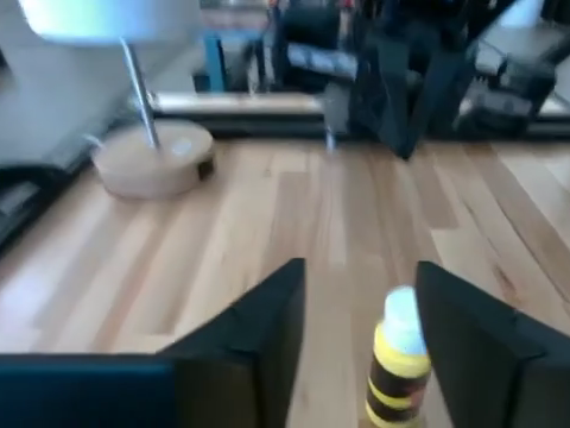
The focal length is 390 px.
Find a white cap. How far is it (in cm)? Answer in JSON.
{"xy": [401, 325], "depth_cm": 18.8}
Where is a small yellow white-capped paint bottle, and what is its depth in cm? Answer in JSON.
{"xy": [399, 375], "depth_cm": 19.9}
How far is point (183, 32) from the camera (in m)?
0.377
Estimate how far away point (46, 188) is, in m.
0.417
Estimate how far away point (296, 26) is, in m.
0.249
